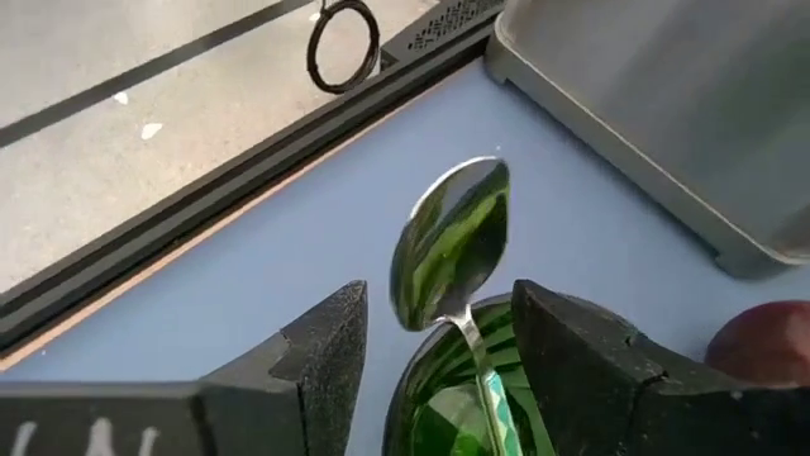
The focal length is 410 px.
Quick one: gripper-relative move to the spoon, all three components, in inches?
right by 0.1 inches, up by 0.5 inches, forward by 0.3 inches
